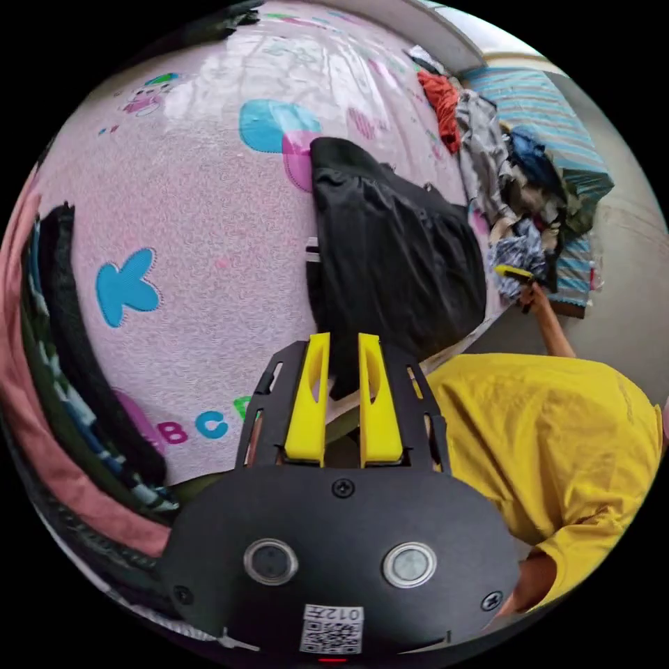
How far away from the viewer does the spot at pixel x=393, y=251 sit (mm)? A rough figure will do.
304 millimeters
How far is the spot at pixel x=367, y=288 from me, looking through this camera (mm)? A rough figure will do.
302 millimeters
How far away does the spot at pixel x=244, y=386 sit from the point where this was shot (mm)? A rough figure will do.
284 millimeters
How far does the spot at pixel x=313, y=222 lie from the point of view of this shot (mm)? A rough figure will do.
289 millimeters
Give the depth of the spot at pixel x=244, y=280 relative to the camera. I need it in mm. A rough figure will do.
256 millimeters
